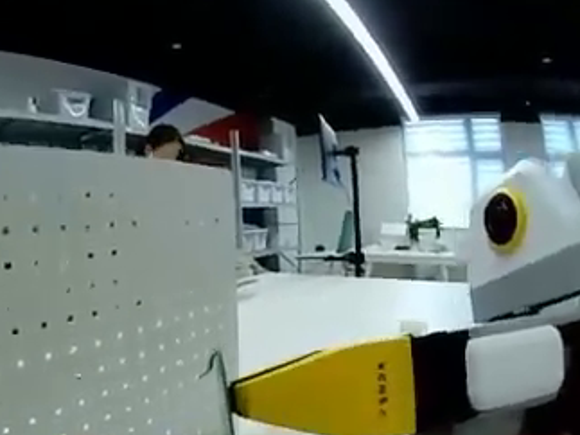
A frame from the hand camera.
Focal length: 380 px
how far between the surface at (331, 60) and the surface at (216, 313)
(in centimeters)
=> 404.7 centimeters
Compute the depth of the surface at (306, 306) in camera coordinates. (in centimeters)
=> 132.9 centimeters
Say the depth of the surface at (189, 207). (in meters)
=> 0.405 meters
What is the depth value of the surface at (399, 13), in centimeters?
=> 307.2 centimeters
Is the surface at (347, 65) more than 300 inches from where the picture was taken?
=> no
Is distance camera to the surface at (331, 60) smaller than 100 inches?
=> no
